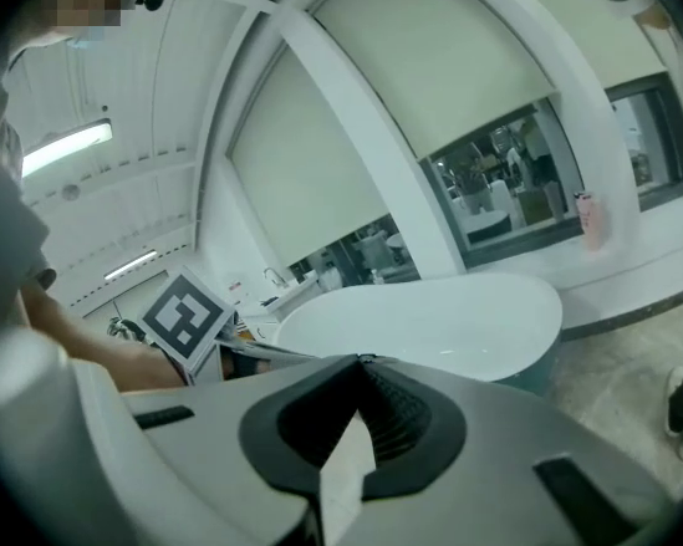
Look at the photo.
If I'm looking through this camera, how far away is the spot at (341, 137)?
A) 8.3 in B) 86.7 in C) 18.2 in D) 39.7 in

D

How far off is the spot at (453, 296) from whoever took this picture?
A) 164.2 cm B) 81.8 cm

B

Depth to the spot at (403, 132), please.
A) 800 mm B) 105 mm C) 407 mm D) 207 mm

A

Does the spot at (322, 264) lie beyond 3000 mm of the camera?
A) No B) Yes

A

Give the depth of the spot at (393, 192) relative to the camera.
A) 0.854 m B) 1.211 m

A

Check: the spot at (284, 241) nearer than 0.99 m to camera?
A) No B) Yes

A

